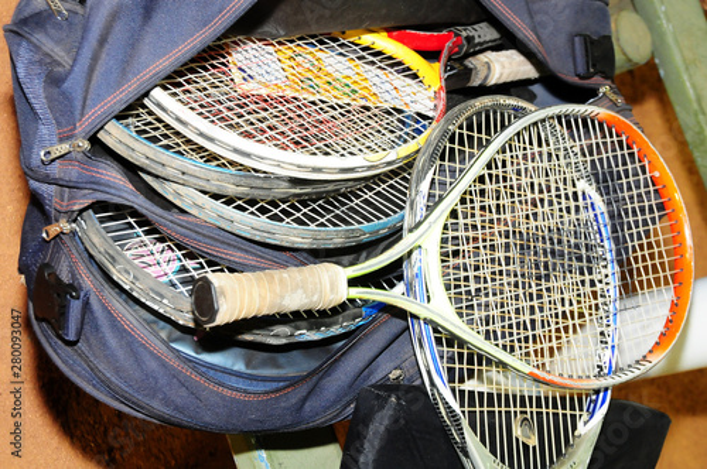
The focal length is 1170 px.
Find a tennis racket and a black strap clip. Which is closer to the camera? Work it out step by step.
Tennis racket: pixel (528, 253), depth ≈ 132.0 cm
Black strap clip: pixel (53, 300), depth ≈ 111.1 cm
Compare the depths: 111.1 < 132.0
Closer to the camera: black strap clip
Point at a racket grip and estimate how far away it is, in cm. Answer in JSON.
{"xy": [266, 293], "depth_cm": 108.4}
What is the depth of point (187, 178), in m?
1.14
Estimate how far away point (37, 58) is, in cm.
108.2
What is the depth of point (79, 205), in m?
1.09
